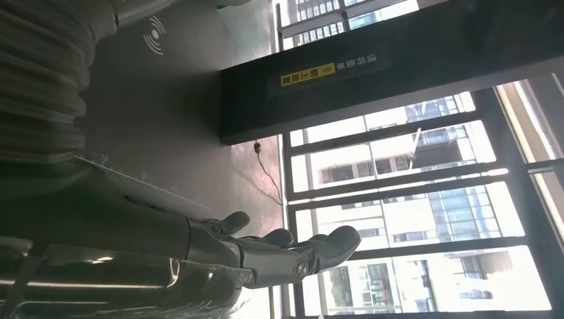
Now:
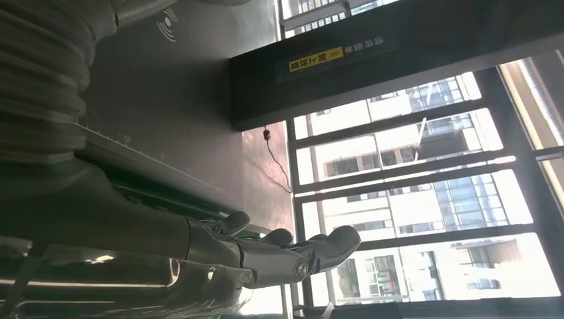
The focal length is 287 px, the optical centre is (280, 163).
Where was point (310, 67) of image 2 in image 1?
[302, 82]
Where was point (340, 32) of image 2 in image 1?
[333, 48]
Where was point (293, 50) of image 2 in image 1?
[286, 64]
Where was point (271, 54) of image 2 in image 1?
[263, 68]
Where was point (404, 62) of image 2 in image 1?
[396, 81]
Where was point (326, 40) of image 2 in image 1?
[319, 56]
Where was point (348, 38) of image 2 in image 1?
[340, 55]
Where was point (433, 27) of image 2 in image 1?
[426, 47]
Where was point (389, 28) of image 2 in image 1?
[382, 46]
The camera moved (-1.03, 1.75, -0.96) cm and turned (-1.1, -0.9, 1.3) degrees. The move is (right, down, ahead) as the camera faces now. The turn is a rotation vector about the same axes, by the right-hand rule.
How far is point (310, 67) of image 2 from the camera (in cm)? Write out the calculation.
In image 1: (302, 82)
Lens distortion: small
Corrected for the turn = (302, 82) rotated by (1.1, 0.9, -1.3) degrees = (305, 75)
Parallax in y = 75 - 67 = 8 px, too small to triangulate
Depth ≈ 45.8 cm
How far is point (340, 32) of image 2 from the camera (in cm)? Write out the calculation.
In image 1: (333, 48)
Lens distortion: small
Corrected for the turn = (333, 48) rotated by (1.1, 0.9, -1.3) degrees = (335, 40)
Parallax in y = 40 - 32 = 8 px, too small to triangulate
Depth ≈ 45.6 cm
